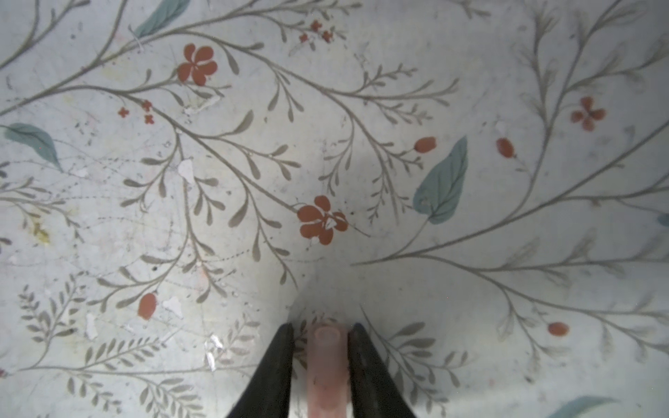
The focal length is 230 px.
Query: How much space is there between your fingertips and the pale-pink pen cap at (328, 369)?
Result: 1.3 centimetres.
